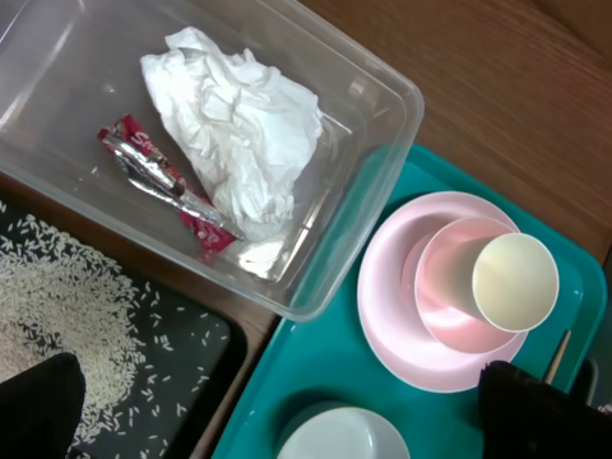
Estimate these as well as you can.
A curtain drawn across the picture starting from the right side would cover which first, the cup or the red wrapper?
the cup
Trimming a strip off just one side edge, which side, left or right, would you crop to cut out the red wrapper but keep the cup?
left
